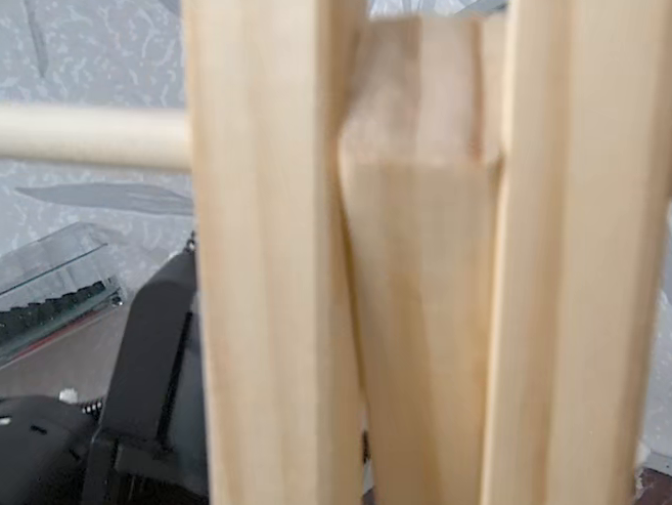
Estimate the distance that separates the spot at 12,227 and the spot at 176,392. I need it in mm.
About 567 millimetres.

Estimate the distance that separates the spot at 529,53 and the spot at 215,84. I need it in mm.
About 26 millimetres.

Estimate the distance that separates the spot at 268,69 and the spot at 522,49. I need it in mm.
About 21 millimetres.

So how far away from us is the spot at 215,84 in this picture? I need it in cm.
Roughly 6.2 centimetres.

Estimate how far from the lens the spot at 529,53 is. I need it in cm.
About 5.4 centimetres from the camera.

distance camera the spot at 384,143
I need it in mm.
I'd say 59 millimetres.

